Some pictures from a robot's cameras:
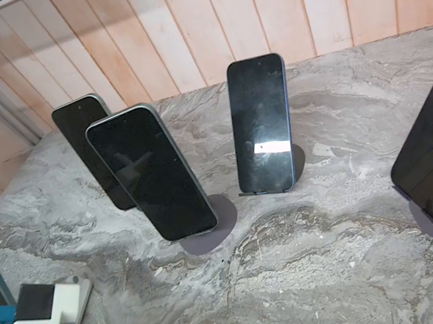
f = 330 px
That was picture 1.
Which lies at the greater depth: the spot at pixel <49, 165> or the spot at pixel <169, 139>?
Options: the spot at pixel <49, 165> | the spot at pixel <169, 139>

the spot at pixel <49, 165>

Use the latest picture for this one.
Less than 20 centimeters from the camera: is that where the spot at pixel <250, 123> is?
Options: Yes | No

No

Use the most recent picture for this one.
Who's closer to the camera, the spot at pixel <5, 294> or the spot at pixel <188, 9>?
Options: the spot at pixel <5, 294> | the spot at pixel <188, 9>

the spot at pixel <5, 294>

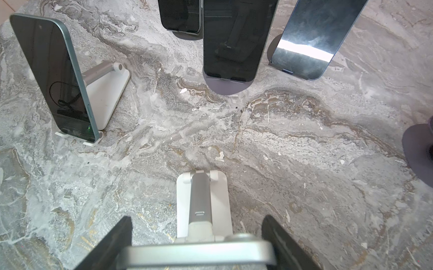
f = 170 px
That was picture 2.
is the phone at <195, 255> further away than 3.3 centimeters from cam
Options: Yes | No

Yes

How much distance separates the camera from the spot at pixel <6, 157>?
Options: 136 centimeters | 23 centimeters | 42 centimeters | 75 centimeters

23 centimeters

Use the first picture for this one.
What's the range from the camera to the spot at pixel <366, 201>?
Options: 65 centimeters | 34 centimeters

34 centimeters

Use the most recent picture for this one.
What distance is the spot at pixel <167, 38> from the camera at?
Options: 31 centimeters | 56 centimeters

31 centimeters

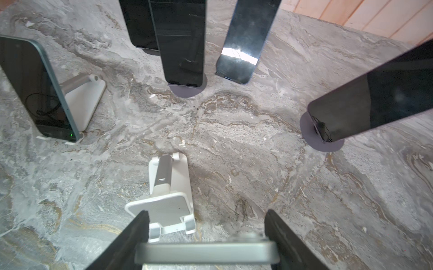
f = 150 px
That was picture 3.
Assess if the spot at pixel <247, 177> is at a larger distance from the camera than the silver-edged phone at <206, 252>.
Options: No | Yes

Yes

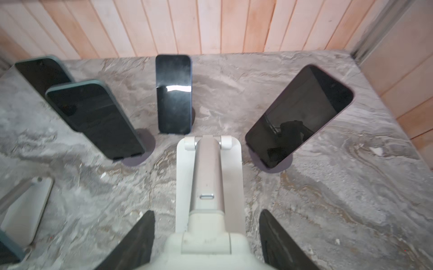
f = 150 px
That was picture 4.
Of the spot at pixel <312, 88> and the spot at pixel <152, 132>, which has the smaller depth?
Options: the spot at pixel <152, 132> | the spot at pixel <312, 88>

the spot at pixel <312, 88>

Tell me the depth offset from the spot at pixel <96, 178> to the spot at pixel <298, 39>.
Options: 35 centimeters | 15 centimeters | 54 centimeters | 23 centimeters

15 centimeters

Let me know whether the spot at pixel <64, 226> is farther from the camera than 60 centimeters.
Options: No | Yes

No

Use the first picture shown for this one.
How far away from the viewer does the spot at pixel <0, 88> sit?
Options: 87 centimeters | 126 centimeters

87 centimeters

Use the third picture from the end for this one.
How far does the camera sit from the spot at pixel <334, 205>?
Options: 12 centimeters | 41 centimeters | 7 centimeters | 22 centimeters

22 centimeters

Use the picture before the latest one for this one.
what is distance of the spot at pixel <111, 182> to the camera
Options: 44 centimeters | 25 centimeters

25 centimeters

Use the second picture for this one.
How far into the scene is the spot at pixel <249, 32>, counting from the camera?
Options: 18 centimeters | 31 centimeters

18 centimeters

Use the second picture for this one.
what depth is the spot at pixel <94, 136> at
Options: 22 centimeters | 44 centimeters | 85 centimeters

22 centimeters

